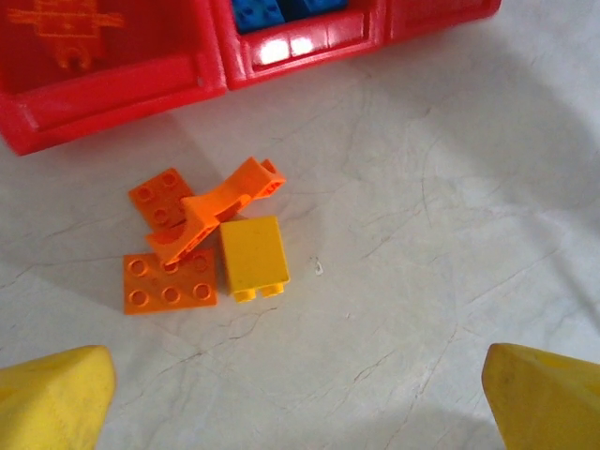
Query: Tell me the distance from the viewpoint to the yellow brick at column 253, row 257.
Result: about 19.9 cm
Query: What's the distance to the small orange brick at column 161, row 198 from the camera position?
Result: about 21.6 cm
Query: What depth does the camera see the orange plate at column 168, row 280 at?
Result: about 19.7 cm
